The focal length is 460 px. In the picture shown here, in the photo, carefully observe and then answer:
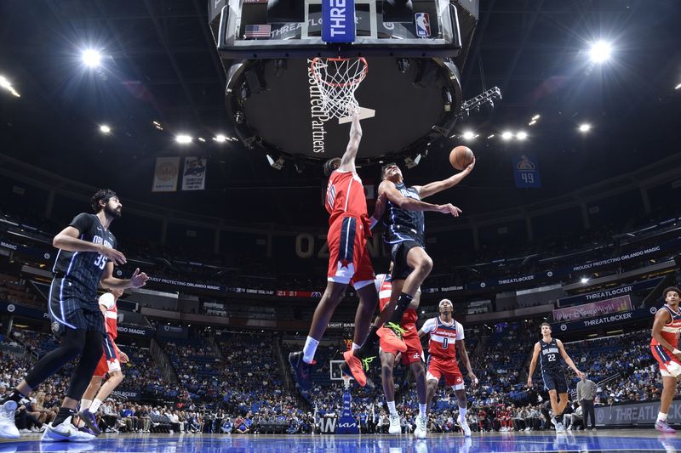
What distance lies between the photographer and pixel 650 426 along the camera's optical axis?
1106cm

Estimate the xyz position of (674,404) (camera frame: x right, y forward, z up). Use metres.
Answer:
(7.23, 10.05, -3.85)

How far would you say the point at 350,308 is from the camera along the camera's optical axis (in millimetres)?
36844

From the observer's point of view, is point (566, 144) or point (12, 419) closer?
point (12, 419)

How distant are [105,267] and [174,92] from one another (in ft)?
56.7

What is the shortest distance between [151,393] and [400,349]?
22.0m

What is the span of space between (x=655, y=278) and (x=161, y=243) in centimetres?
3376

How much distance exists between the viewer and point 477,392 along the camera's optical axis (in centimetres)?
2569

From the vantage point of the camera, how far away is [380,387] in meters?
27.4

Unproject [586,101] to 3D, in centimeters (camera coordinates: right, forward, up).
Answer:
(1133, 2134, 575)

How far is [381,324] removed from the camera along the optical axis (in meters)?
4.80

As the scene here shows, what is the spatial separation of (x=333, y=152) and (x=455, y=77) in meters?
4.70

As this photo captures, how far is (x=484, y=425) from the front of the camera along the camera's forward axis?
2044 centimetres

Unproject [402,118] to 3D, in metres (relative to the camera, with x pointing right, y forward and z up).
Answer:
(1.72, 12.92, 3.01)

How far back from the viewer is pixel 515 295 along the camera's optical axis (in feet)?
116

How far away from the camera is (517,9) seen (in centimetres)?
1612

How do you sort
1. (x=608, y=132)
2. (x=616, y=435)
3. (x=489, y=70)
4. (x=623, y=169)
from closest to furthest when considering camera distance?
(x=616, y=435), (x=489, y=70), (x=608, y=132), (x=623, y=169)

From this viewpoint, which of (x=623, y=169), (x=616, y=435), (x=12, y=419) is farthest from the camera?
(x=623, y=169)

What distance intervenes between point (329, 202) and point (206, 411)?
22.2 m

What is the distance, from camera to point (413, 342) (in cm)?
724

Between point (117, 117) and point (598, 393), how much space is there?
24360mm

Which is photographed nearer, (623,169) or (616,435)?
(616,435)

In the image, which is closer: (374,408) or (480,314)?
(374,408)
